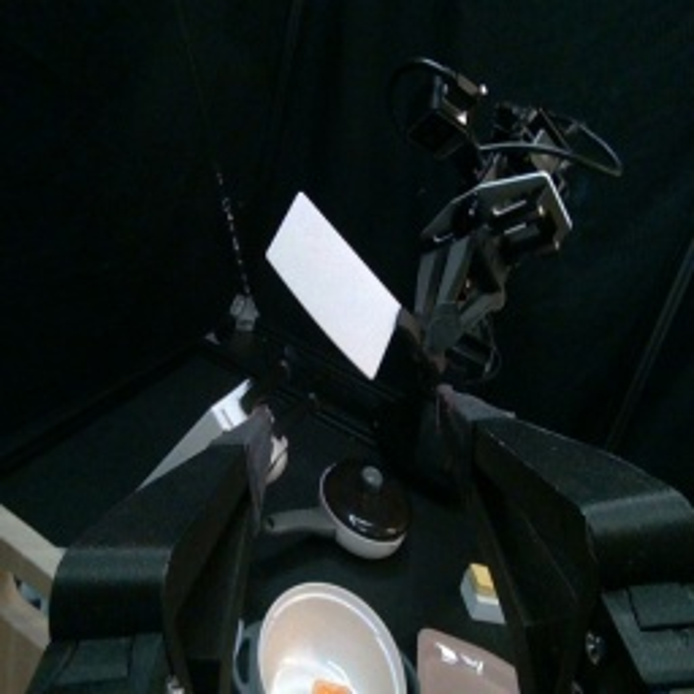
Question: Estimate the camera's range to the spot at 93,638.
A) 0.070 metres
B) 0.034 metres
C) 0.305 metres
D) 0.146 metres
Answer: A) 0.070 metres

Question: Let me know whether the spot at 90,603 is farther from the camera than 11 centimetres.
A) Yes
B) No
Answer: B) No

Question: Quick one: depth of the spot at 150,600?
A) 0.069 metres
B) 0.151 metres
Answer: A) 0.069 metres

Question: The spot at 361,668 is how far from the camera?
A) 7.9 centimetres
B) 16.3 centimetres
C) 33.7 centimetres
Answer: C) 33.7 centimetres

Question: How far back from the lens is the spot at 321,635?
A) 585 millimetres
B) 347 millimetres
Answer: B) 347 millimetres

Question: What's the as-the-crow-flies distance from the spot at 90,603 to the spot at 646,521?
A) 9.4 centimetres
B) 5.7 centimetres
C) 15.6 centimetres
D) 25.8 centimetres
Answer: A) 9.4 centimetres

